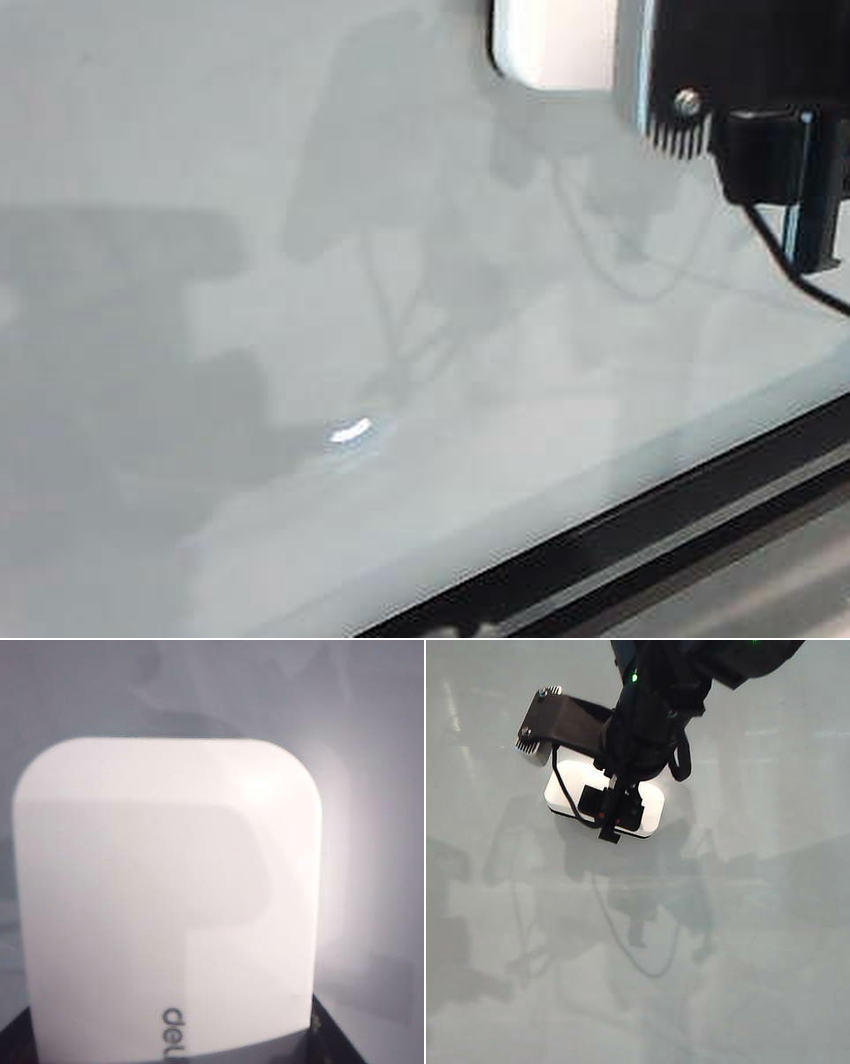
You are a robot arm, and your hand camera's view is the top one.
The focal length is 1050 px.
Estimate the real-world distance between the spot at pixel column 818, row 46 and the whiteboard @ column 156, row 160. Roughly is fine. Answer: 0.23 m
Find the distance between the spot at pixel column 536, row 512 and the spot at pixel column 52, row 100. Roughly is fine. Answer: 0.40 m
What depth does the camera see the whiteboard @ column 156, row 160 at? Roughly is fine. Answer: 0.38 m
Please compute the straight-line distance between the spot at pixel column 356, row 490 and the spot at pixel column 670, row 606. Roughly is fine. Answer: 0.81 m
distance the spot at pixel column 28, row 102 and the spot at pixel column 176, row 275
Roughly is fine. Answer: 0.09 m
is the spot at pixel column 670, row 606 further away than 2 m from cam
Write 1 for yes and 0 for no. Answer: 0
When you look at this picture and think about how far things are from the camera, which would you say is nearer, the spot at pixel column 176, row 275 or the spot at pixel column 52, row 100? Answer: The spot at pixel column 52, row 100
